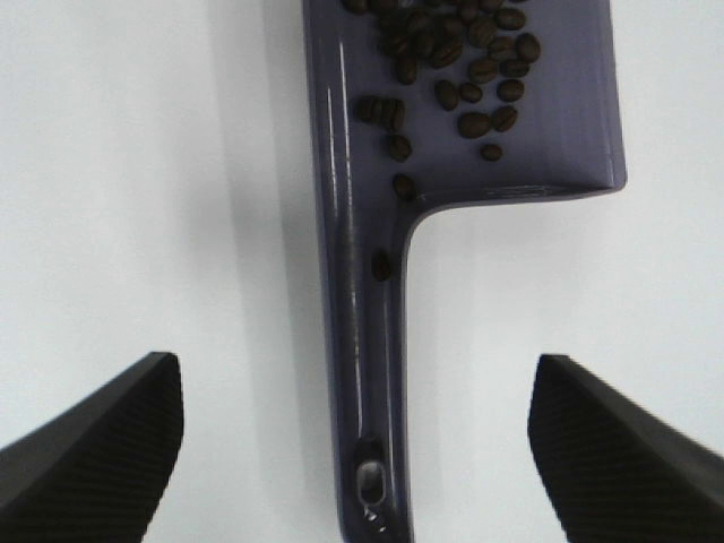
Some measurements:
- gripper tip distance to the coffee bean located at column 473, row 125 (inches): 5.3
- range to the purple dustpan located at column 563, row 146 from gripper tips (inches): 6.1
